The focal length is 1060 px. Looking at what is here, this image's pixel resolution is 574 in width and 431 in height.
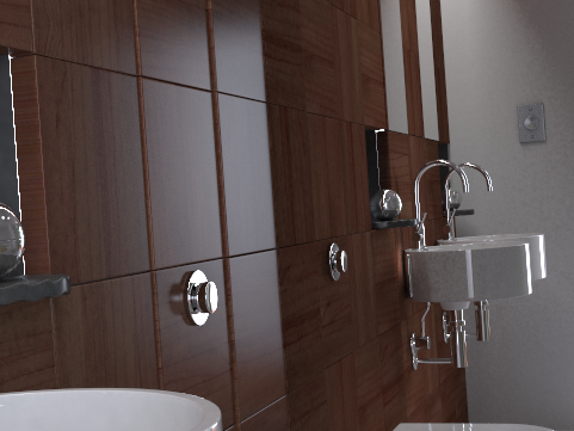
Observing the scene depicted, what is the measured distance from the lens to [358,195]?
2246 millimetres

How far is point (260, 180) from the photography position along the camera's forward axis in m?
2.23

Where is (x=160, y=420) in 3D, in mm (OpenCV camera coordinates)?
(-125, 202, 1041)

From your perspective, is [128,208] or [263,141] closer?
[128,208]

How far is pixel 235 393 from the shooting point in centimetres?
203

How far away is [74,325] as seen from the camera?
1.48 metres

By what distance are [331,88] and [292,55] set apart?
4.5 inches

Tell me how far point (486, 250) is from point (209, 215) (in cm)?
59

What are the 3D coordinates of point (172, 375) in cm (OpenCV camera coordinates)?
(-19, 27, 177)

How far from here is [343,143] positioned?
2.25 meters

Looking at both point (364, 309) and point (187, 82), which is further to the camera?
point (364, 309)

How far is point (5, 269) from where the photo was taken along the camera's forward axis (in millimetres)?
1242

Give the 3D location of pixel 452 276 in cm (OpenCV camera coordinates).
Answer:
(34, 13, 219)

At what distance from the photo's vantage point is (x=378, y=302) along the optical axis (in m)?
2.24

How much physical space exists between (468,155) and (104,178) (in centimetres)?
87

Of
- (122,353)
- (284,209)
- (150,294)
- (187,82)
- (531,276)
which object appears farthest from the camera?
(284,209)

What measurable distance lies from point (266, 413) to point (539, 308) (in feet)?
1.95

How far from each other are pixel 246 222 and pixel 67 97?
69 cm

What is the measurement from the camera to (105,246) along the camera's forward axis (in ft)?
5.18

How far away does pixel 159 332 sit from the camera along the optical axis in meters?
1.73

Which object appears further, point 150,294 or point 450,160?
point 450,160

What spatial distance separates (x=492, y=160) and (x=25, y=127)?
1.06 meters

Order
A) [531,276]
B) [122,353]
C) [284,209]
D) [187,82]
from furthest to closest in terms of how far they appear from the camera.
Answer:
[284,209]
[531,276]
[187,82]
[122,353]
